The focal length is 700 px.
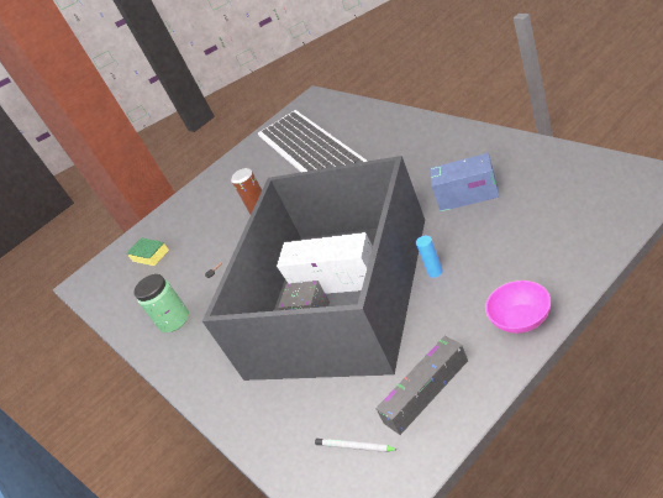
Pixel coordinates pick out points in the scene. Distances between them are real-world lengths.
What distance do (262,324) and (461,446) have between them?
37.8 centimetres

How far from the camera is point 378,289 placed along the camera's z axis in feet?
3.845

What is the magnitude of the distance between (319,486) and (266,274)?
0.468m

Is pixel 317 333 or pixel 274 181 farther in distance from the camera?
pixel 274 181

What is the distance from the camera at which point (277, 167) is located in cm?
185.3

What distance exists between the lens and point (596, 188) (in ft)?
4.456

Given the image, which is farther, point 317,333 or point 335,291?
point 335,291

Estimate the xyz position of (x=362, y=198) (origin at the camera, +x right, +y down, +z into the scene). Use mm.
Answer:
(64, -105, 1459)

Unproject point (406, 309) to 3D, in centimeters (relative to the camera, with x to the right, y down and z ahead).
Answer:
(14.0, 11.2, 129.9)

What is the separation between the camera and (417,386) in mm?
1109

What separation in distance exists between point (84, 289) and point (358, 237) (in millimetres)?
792

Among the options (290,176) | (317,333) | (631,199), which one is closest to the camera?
(317,333)

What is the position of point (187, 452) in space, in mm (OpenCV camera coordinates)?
(-498, 702, 2428)

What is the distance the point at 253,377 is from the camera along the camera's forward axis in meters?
1.306

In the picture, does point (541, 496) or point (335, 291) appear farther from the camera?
point (541, 496)

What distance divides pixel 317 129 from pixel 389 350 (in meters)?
0.867

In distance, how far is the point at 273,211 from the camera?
1.476 metres

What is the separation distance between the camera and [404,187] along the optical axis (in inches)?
53.74

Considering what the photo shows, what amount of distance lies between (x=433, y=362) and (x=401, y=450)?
0.147 meters

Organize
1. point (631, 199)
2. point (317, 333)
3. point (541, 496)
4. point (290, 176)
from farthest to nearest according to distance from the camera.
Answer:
point (541, 496)
point (290, 176)
point (631, 199)
point (317, 333)

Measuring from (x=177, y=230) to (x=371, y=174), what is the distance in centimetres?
62.3

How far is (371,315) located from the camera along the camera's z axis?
1128 millimetres

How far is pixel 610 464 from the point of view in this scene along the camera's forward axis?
186.4cm
